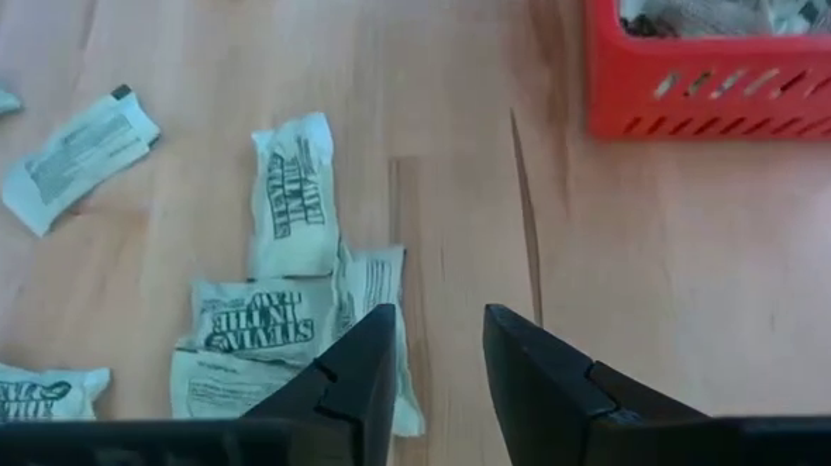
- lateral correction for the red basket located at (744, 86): right
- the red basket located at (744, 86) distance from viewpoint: 0.112 m
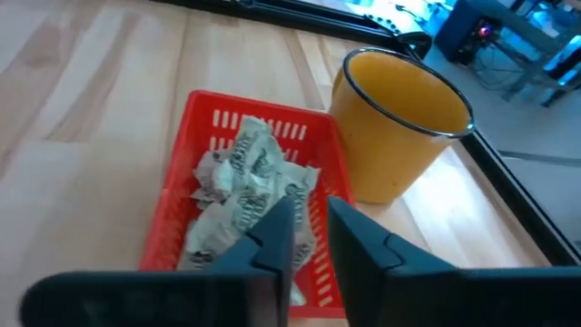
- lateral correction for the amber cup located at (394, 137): right
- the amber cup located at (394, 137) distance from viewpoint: 0.204 m
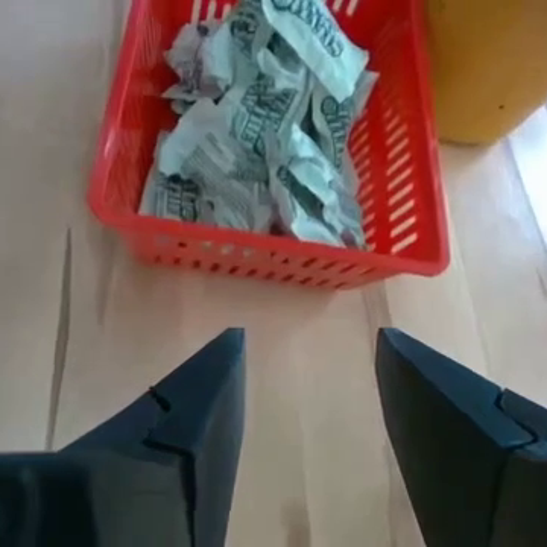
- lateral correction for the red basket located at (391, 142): right
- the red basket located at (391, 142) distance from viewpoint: 0.202 m
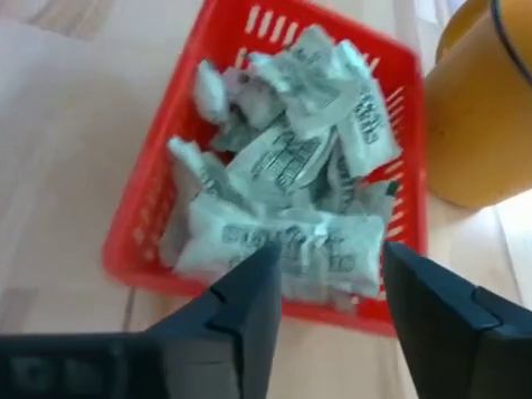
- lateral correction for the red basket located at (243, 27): left
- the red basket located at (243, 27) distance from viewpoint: 0.175 m
